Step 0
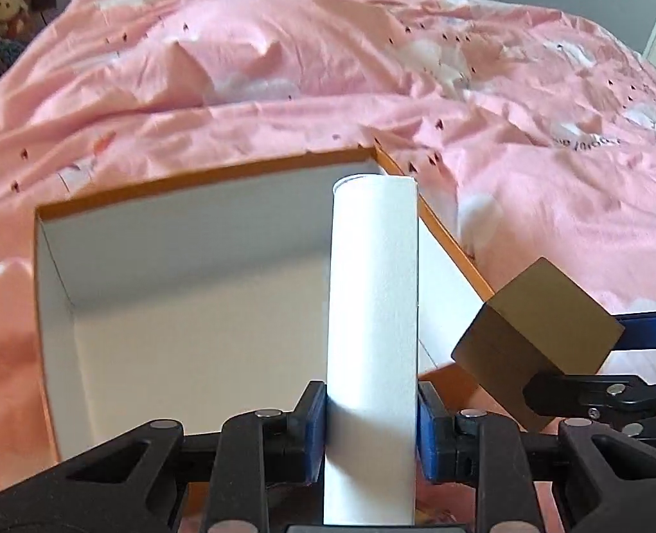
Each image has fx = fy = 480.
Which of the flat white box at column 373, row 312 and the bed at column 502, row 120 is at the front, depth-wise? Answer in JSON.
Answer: {"estimate": "flat white box"}
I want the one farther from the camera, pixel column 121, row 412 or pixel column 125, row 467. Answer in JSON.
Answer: {"estimate": "pixel column 121, row 412"}
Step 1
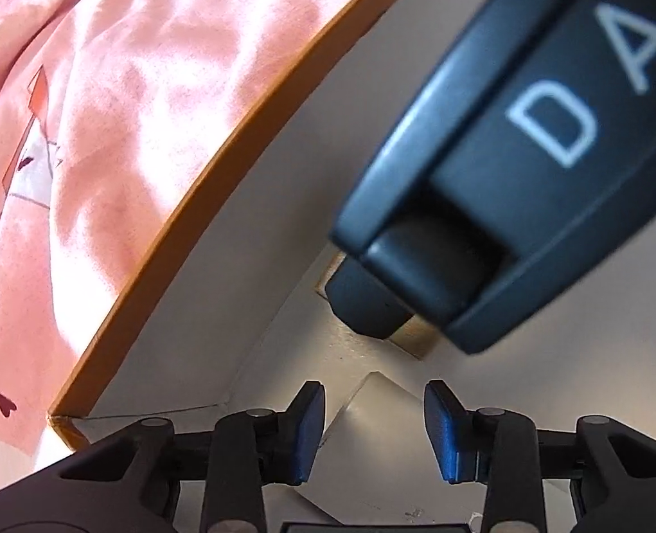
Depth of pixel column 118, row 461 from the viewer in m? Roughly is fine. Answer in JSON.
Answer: {"estimate_m": 0.08}
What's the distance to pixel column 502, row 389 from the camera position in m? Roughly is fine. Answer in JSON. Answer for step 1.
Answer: {"estimate_m": 0.17}
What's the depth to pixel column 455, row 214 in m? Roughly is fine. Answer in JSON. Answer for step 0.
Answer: {"estimate_m": 0.48}
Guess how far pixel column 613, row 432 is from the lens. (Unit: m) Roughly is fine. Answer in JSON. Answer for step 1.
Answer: {"estimate_m": 0.08}
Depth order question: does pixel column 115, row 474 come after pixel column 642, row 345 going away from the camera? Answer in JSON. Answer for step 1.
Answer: {"estimate": false}
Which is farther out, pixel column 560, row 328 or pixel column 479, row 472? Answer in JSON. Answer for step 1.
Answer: {"estimate": "pixel column 560, row 328"}
